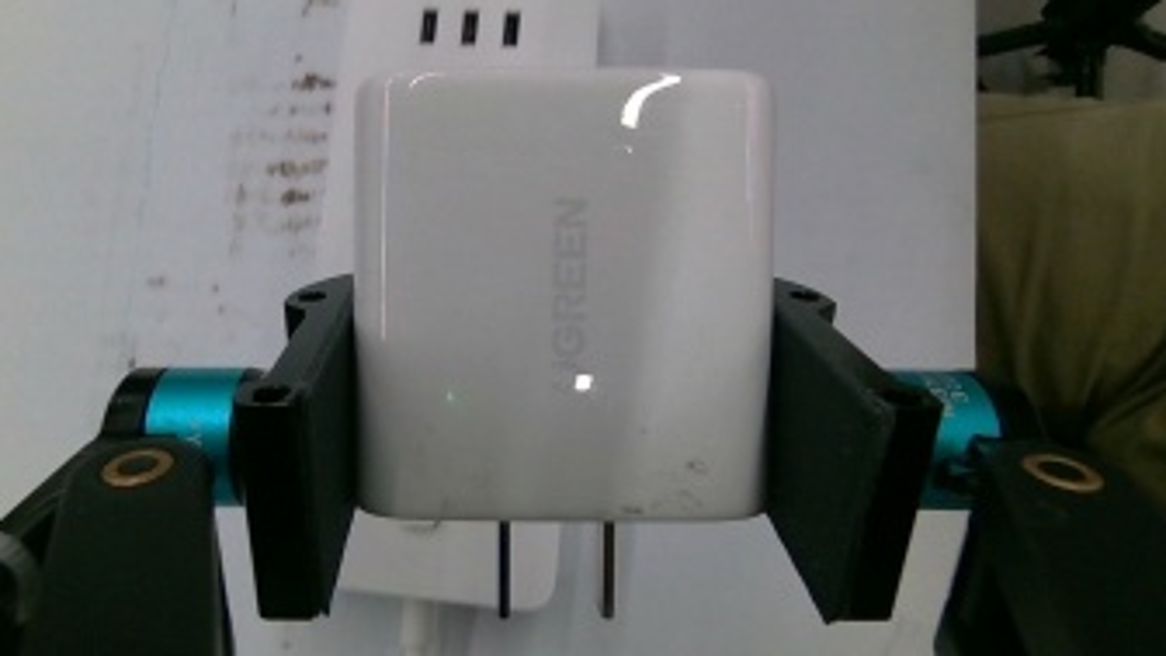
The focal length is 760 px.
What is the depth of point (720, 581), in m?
0.246
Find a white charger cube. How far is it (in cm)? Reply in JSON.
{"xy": [567, 345], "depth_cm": 8.7}
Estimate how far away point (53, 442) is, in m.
0.277
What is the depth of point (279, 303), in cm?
27.5
